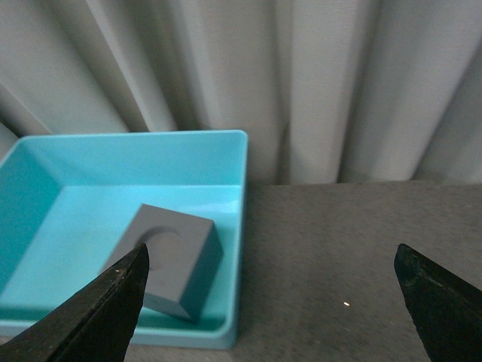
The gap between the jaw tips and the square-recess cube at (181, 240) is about 221 millimetres.
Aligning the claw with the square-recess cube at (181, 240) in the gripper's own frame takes 70 millimetres to the left and 134 millimetres down.
